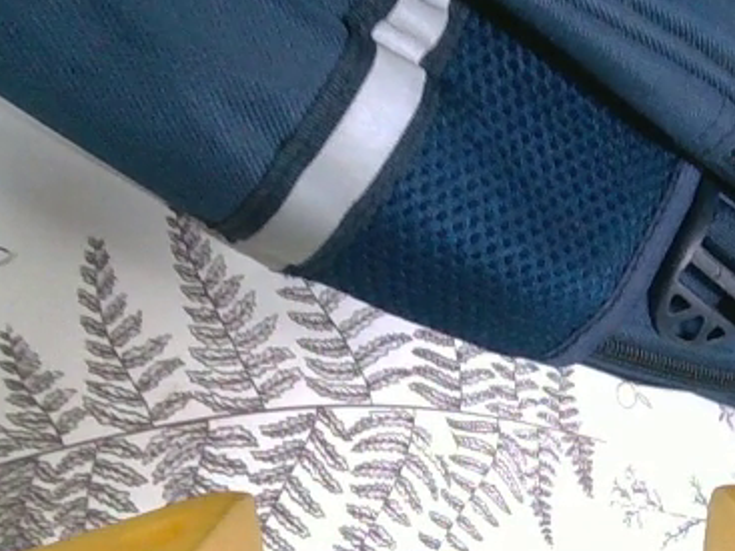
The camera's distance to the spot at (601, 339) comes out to 17.2 centimetres.
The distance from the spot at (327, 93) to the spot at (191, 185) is 2.6 centimetres.
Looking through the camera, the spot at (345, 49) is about 12.4 centimetres away.
